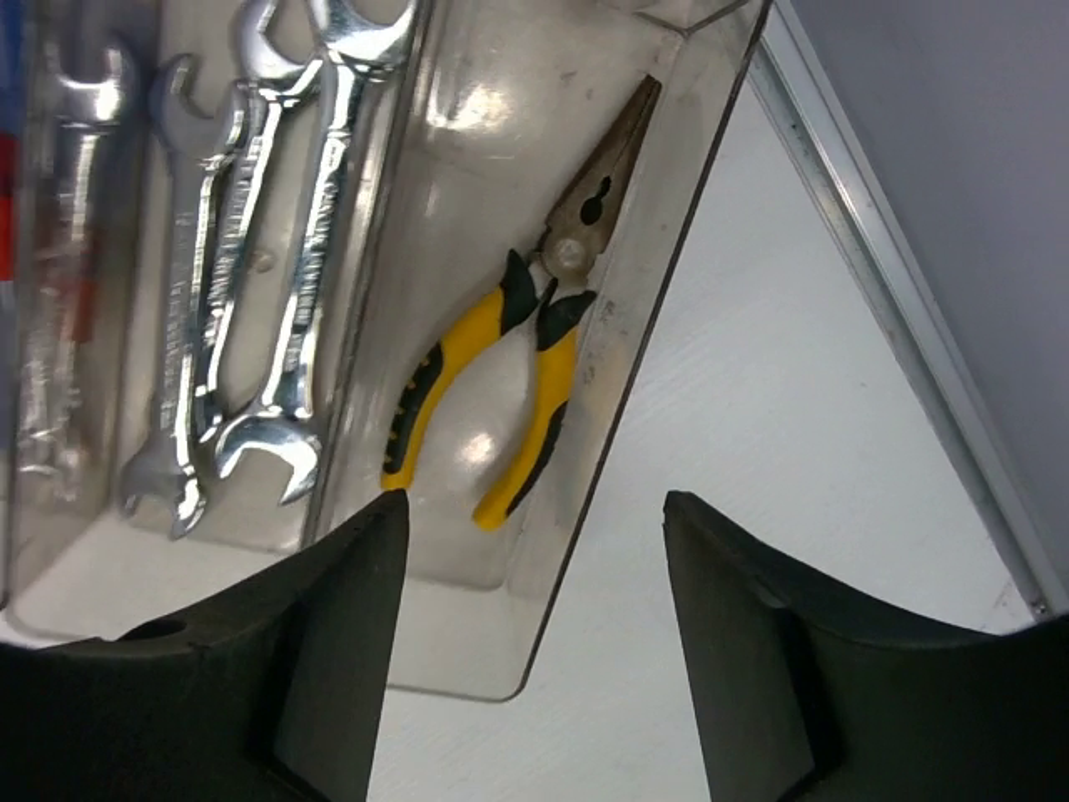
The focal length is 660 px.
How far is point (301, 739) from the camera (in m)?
0.08
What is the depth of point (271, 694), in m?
0.07
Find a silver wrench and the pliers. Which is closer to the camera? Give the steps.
Silver wrench: at (197, 141), depth ≈ 20.6 cm
Pliers: at (543, 283), depth ≈ 23.2 cm
Depths: 20.6 < 23.2
Closer: silver wrench
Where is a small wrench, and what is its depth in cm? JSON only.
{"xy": [91, 109], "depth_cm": 19.2}
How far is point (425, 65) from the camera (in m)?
0.21
